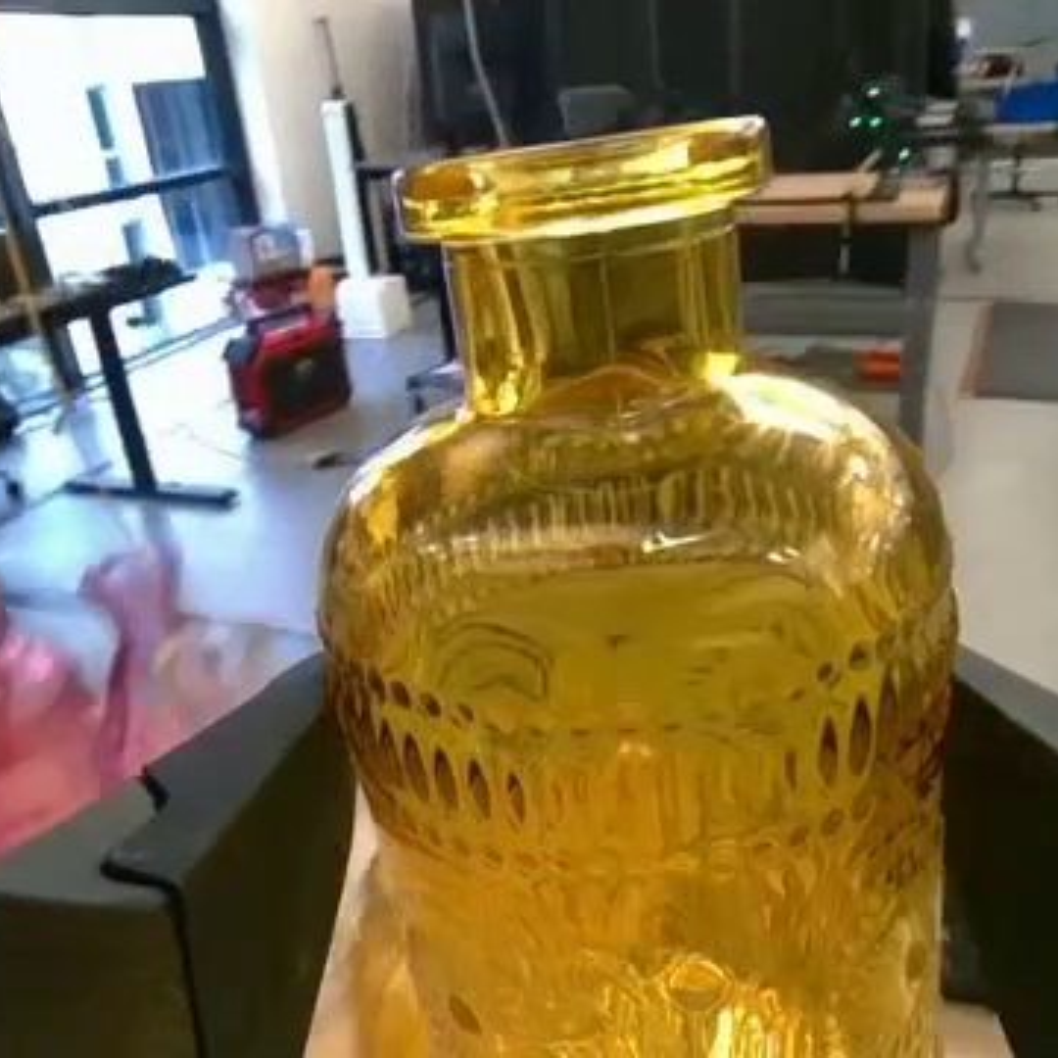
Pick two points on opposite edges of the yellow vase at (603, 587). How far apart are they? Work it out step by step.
Physical size ≈ 5.4 cm
Opposite edges: (324, 587), (947, 587)
Size in the image = 947 - 324 = 623 px
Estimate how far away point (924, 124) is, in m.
2.890
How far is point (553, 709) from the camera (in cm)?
7.3
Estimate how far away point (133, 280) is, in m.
2.899
